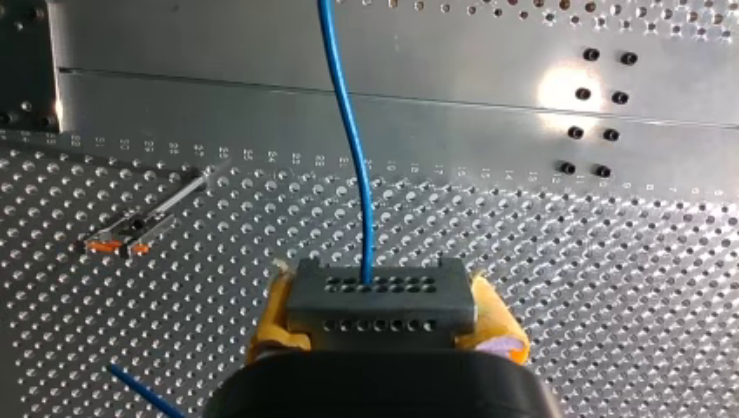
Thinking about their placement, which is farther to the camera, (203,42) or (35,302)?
(35,302)

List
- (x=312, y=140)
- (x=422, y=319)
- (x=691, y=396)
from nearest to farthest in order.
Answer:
(x=422, y=319) → (x=312, y=140) → (x=691, y=396)

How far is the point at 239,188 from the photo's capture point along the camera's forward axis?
1.455ft

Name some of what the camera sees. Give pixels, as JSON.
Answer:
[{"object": "grey connector", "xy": [379, 302]}]

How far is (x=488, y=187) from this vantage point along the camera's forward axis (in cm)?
44.6

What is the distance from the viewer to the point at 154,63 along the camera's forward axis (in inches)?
16.21

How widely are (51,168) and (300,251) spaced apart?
21.6 cm

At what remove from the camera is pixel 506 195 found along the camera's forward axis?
17.64 inches

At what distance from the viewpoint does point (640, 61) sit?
16.34 inches

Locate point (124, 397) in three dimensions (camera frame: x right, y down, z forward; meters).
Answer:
(-0.238, 0.168, 0.507)

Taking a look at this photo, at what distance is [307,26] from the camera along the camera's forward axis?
404mm

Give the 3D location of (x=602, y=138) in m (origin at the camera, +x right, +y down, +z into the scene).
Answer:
(0.190, -0.070, 0.434)

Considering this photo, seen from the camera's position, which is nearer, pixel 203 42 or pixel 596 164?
pixel 203 42

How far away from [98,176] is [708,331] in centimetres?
56.3

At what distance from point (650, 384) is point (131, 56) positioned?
0.547 m

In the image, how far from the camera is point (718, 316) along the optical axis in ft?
1.596

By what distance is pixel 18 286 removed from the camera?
469 mm

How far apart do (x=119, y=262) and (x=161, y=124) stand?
13.0cm
